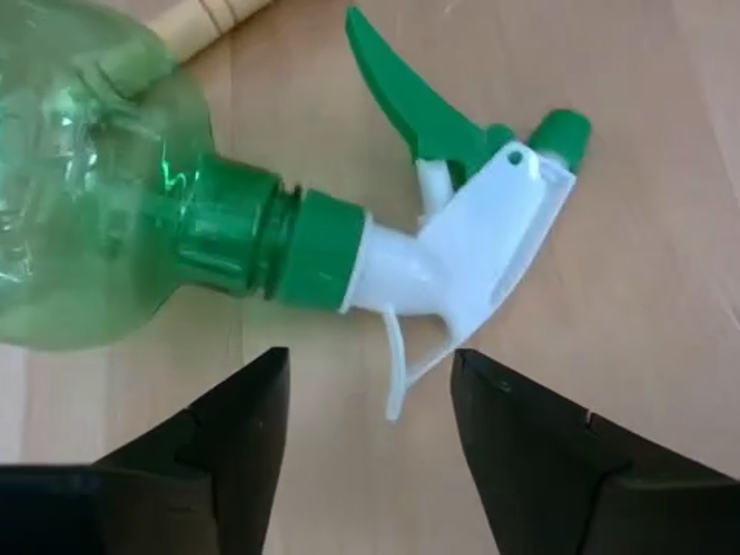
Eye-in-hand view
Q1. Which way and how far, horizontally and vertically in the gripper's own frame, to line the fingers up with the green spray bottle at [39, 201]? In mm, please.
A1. Left 69 millimeters, then up 36 millimeters.

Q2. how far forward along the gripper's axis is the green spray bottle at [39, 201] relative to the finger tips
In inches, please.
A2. 0.2 inches.

